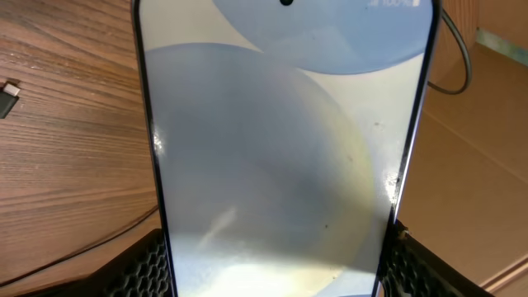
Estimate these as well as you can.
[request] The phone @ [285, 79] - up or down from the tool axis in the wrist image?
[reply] up
